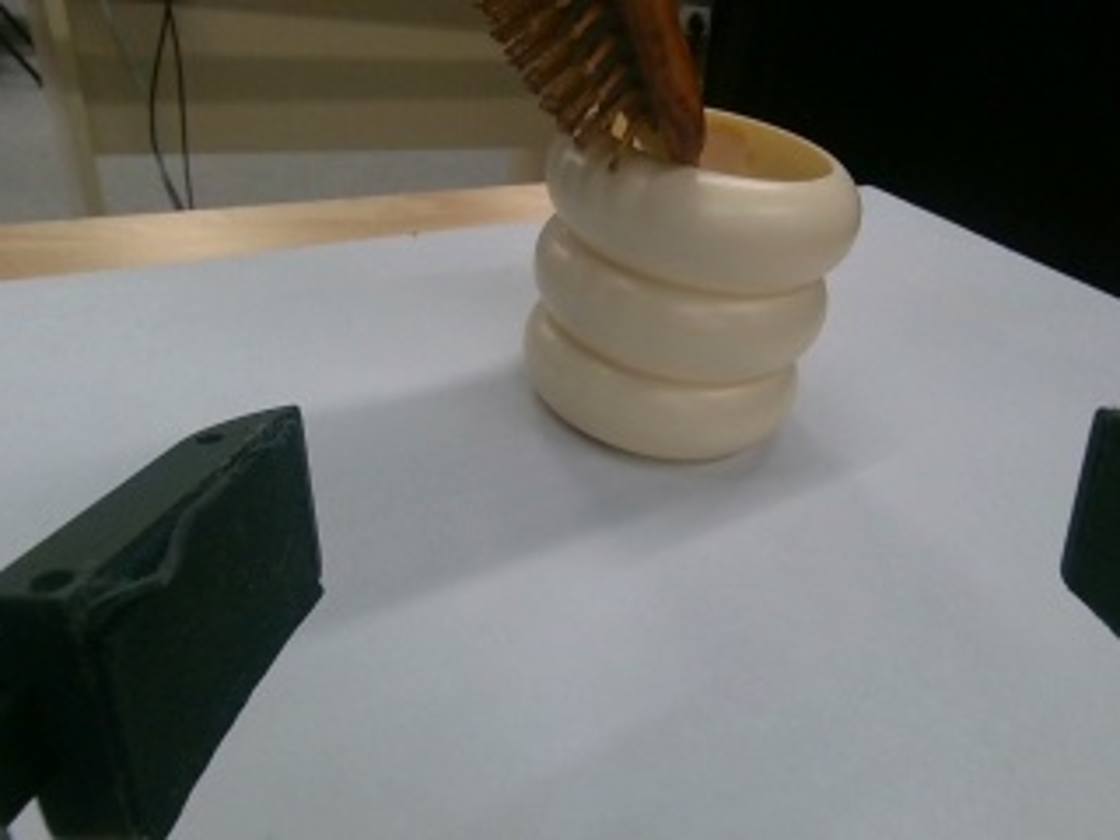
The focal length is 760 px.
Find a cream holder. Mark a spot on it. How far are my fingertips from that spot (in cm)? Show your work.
Where the fingertips would meet: pixel (674, 470), depth ≈ 11.4 cm
Cream holder: pixel (687, 253), depth ≈ 21.7 cm
Ahead = object depth − fingertip depth = 21.7 − 11.4 = 10.3 cm
Right of the fingertips ≈ 1.3 cm
Down from the fingertips ≈ -5.5 cm
Total distance = √(ahead² + right² + down²) = √(10.3² + 1.3² + (-5.5)²) = 11.7 cm
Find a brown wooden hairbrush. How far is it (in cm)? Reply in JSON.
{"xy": [596, 50], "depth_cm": 18.6}
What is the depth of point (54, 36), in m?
1.19
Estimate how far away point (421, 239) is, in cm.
37.7
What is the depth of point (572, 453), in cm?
26.3
